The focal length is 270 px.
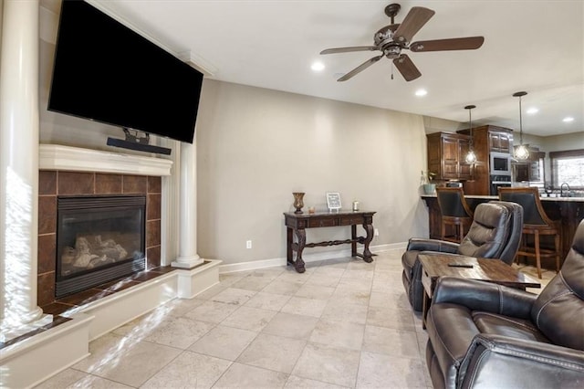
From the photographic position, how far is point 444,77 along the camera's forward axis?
3689 millimetres

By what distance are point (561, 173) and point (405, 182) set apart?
5811mm

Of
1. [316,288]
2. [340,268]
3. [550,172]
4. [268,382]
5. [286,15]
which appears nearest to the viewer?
[268,382]

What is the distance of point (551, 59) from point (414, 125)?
2.28m

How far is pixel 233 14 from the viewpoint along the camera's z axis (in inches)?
93.8

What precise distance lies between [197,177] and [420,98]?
373 centimetres

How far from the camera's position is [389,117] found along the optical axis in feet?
16.9

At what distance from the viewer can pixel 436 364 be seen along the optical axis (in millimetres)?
1293

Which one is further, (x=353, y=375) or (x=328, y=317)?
(x=328, y=317)

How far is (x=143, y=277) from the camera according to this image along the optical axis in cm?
270

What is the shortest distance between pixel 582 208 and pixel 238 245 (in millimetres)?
4502

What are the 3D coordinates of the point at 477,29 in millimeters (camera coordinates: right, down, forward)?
(1787, -1585, 2631)

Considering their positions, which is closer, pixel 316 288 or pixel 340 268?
pixel 316 288

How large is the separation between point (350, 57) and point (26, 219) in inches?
128

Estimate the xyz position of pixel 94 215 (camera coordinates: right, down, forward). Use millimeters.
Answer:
(-1776, 185, 2457)

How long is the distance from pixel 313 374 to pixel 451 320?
0.89 m

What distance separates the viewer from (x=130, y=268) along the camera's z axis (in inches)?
109

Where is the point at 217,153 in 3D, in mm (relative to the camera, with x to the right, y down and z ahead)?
(-1019, -556, 3744)

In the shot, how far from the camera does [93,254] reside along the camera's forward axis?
8.12ft

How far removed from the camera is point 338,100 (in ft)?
15.2

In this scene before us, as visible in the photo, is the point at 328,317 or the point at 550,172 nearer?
the point at 328,317

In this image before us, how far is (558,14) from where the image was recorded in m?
2.39

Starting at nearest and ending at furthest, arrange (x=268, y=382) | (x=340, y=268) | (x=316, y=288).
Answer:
(x=268, y=382) < (x=316, y=288) < (x=340, y=268)
